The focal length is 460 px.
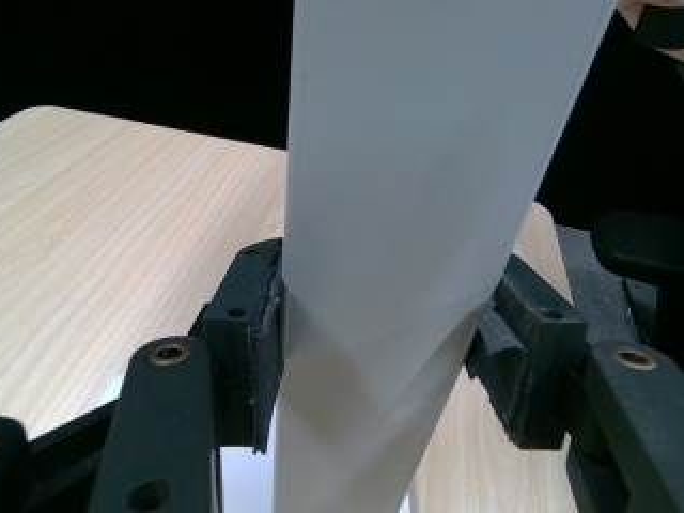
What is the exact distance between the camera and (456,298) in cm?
8.5

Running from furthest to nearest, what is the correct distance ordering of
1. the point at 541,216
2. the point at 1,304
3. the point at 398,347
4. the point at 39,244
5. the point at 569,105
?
the point at 541,216 > the point at 39,244 > the point at 1,304 > the point at 398,347 > the point at 569,105

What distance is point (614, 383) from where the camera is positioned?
0.063m

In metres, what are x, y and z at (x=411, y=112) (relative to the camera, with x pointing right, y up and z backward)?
(0.010, 0.021, -0.067)

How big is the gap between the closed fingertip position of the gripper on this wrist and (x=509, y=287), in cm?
3.5

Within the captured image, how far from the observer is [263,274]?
0.089 meters

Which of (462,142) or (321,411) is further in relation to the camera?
(321,411)

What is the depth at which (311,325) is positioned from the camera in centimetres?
9.0

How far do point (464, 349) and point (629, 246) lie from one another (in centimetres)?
37.8

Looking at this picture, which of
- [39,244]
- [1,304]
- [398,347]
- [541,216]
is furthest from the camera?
[541,216]

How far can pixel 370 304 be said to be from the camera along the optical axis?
0.282ft

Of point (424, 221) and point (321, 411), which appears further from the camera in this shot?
point (321, 411)

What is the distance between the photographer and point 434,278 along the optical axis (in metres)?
0.083

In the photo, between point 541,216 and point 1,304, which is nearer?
point 1,304

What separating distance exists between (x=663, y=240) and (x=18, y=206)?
56.4cm

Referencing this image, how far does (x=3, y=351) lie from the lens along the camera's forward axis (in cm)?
28.2

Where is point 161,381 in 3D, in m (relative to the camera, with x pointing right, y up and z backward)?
(-0.025, -0.017, -0.063)

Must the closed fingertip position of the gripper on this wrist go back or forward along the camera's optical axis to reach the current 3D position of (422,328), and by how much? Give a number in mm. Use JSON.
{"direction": "back", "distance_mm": 24}

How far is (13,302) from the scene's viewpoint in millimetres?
313

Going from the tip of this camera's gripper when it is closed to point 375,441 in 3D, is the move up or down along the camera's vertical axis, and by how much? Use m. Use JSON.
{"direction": "down", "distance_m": 0.038}

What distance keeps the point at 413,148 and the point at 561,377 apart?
0.044m

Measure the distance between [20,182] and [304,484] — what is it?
425 millimetres

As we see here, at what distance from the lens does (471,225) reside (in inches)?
3.02

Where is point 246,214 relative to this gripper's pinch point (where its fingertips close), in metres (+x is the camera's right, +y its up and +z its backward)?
(-0.094, 0.044, -0.301)

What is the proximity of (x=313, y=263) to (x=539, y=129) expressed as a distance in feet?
0.138

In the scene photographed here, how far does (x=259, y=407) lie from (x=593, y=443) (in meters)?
0.052

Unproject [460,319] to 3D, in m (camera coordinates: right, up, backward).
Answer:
(0.022, -0.012, -0.088)
